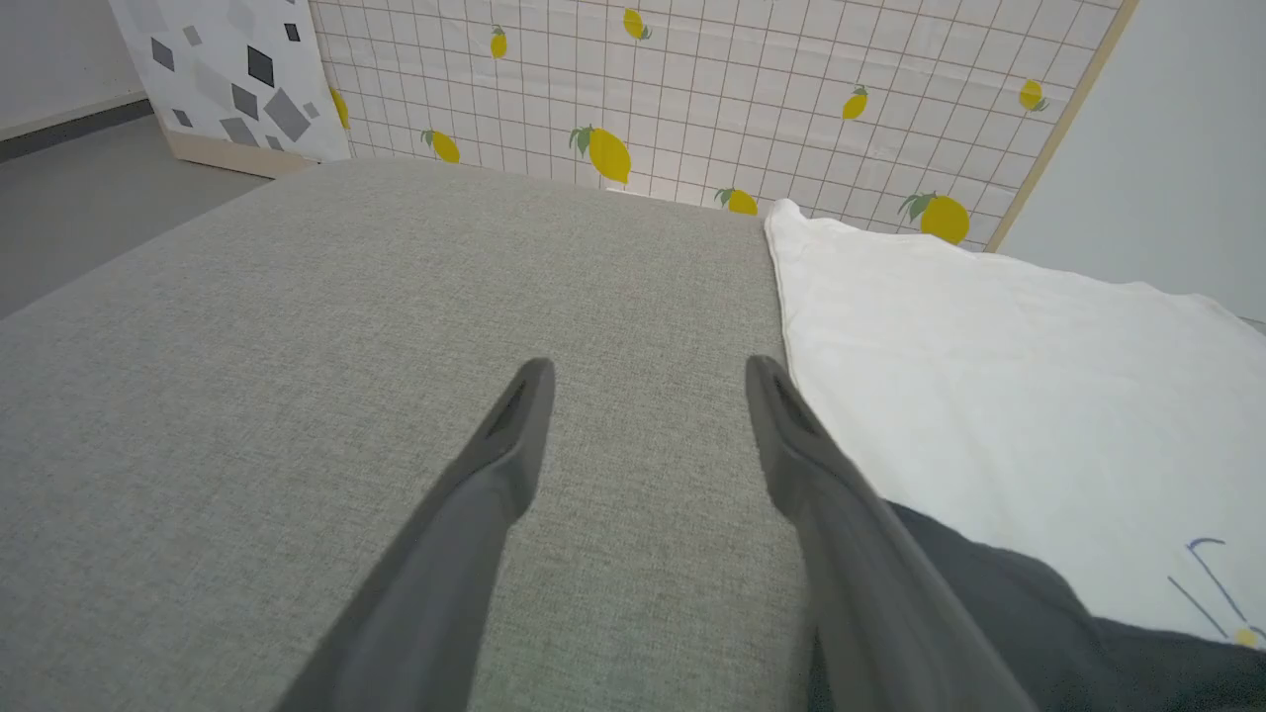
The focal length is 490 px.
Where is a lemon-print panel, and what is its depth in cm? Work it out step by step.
Location: (742, 100)
Endpoints: (351, 124), (1056, 124)
Size in pixels = 1056 − 351 = 705 px
Real size ≈ 114.6 cm
Depth = focal length × real size ÷ size in pixels = 490 × 114.6 ÷ 705 = 79.7 cm
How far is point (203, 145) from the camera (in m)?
1.034
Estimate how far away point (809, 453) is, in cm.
8.3
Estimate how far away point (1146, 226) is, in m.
0.815
